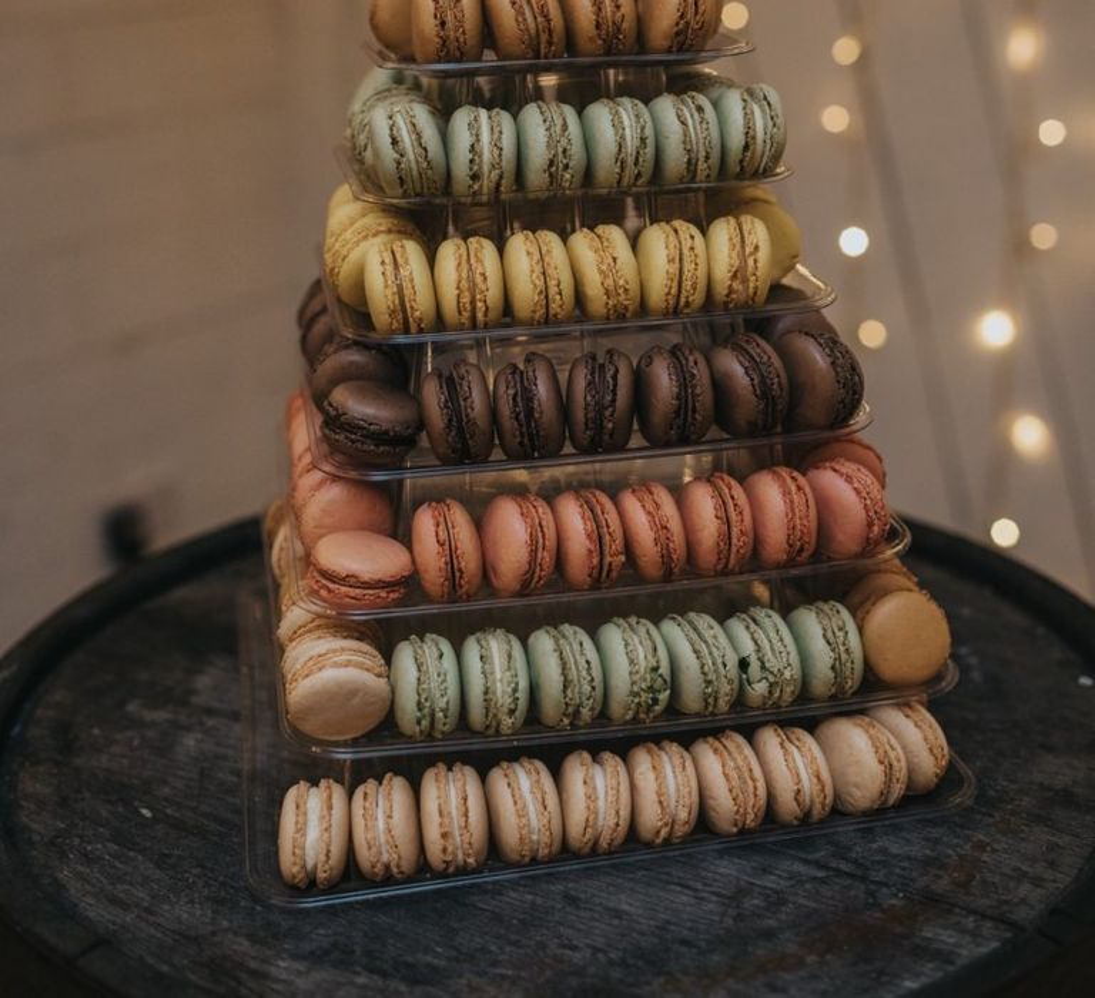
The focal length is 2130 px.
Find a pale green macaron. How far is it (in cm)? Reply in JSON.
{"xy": [700, 663], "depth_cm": 91.3}
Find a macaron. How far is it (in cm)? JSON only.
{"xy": [360, 570], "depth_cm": 89.6}
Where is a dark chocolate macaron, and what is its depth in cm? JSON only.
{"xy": [529, 409], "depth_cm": 88.7}
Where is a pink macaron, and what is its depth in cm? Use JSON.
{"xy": [847, 509], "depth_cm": 92.1}
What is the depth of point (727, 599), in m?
0.964
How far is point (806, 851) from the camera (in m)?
0.915
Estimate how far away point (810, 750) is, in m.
0.928
